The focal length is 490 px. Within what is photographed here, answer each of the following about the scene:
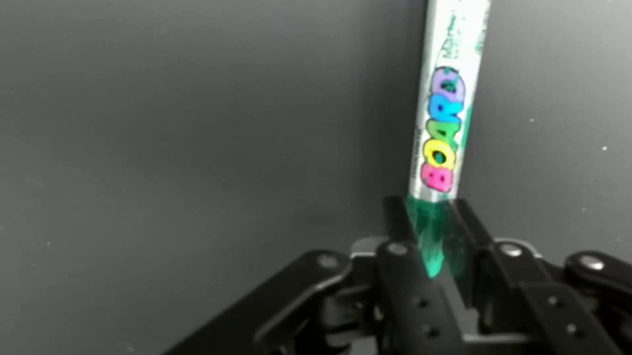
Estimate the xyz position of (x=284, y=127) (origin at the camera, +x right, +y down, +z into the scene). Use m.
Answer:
(-0.012, -0.019, 0.180)

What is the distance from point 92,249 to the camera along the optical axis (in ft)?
0.66

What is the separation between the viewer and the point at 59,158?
0.19m

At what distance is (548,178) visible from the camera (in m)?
0.18

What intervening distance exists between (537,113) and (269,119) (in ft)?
0.32

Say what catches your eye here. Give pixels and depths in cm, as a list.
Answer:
- green marker (447, 80): 15.1 cm

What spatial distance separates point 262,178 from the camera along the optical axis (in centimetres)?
18.7

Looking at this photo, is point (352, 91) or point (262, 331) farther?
point (352, 91)

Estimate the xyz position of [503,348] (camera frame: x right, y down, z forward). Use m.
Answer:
(0.036, 0.033, 0.093)

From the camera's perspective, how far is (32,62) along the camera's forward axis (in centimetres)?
17.6

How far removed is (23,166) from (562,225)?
0.21 meters

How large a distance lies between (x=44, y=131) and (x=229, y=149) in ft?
0.22

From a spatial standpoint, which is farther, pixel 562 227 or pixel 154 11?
pixel 562 227

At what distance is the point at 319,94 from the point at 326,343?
89mm

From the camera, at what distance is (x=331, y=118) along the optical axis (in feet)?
0.58

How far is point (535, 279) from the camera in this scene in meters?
0.11

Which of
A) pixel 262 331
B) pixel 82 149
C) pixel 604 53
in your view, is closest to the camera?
pixel 262 331

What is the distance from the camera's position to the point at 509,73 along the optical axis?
0.17m
